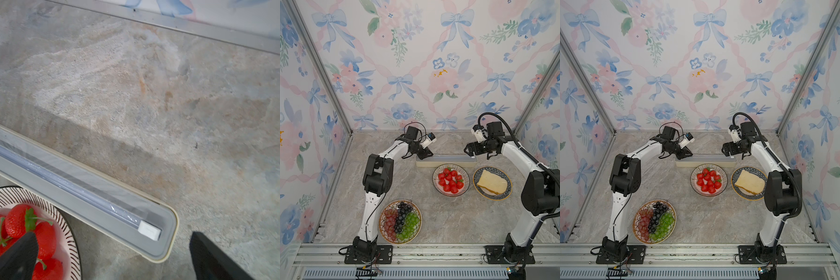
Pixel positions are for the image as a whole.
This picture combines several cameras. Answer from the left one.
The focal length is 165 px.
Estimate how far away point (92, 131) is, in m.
0.26
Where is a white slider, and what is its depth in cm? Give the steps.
Location: (150, 230)
Edges: (139, 225), (159, 236)
Apparent span = √((159 - 139)² + (236 - 225)²) = 23 px
Actual span ≈ 2.1 cm
Depth = focal length × actual span / apparent span = 165 × 2.1 / 23 = 15.1 cm
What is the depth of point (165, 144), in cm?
24.2
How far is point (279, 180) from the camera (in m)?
0.21
